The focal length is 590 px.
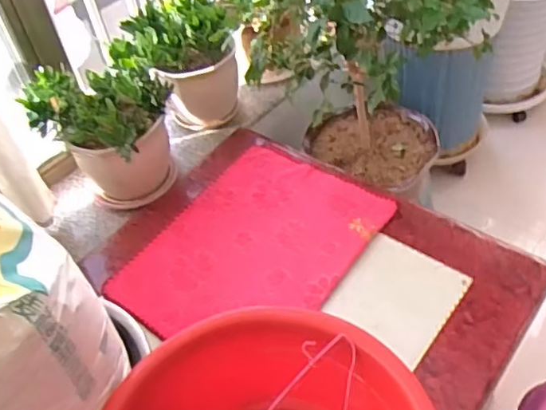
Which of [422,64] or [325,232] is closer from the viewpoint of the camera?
[325,232]

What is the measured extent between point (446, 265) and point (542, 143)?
1206mm

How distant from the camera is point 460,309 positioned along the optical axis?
1009mm

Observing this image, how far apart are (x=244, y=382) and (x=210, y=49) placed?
29.61 inches

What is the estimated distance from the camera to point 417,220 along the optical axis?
1.15 meters

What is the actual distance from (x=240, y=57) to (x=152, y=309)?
0.66 m

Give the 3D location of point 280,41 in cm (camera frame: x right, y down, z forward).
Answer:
(1.4, -32.4, 115.7)

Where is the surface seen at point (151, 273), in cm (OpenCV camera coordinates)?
(-22.7, 12.7, 110.6)

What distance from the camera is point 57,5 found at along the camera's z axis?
4.208 ft

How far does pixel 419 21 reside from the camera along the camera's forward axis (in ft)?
3.20

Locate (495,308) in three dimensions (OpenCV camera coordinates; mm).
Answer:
(377, 175, 994)

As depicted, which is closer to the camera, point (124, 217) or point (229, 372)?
point (229, 372)

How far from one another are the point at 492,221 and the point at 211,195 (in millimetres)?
1366

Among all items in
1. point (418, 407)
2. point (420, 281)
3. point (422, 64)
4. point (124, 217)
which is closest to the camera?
point (418, 407)

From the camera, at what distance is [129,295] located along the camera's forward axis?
1.06 meters

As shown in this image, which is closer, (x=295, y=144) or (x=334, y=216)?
(x=334, y=216)

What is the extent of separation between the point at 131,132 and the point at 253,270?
34.1 cm

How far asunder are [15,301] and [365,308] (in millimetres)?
596

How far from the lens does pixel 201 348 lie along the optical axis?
848 mm

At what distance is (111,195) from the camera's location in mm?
1232

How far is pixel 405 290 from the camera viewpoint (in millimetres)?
1047

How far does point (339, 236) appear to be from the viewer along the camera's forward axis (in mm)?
1130

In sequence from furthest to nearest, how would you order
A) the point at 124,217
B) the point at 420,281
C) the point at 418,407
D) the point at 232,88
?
the point at 232,88 > the point at 124,217 > the point at 420,281 > the point at 418,407
